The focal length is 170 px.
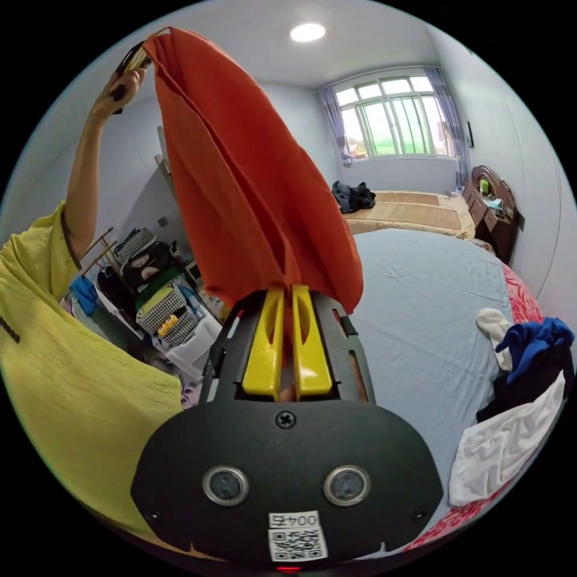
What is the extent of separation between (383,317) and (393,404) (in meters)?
0.331

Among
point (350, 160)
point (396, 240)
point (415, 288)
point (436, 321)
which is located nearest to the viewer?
point (436, 321)

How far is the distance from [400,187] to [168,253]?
4.713 m

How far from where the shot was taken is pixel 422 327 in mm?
494

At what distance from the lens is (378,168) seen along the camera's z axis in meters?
3.087

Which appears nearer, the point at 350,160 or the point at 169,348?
the point at 169,348

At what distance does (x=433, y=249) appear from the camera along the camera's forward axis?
75.6cm

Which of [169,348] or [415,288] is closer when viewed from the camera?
[415,288]

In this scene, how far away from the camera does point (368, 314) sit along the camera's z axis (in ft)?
2.070

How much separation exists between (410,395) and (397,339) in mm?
205

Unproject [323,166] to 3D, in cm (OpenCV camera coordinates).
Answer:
(82.5, -311.5, 343.7)

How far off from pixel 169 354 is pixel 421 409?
1.890 metres

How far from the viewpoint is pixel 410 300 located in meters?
0.599

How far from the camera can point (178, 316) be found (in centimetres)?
148.4

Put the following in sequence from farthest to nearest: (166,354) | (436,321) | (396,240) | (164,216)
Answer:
(164,216)
(166,354)
(396,240)
(436,321)

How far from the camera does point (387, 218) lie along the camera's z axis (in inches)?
72.88

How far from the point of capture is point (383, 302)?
25.53 inches

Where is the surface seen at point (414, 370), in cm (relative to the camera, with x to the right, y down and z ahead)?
(38.8, 24.2, 40.6)

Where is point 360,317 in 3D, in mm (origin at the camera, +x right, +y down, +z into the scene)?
(283, 98, 635)

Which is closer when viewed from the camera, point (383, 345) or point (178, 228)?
point (383, 345)

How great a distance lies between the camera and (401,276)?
70.6 centimetres

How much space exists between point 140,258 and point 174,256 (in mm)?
457

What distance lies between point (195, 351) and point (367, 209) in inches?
119.36
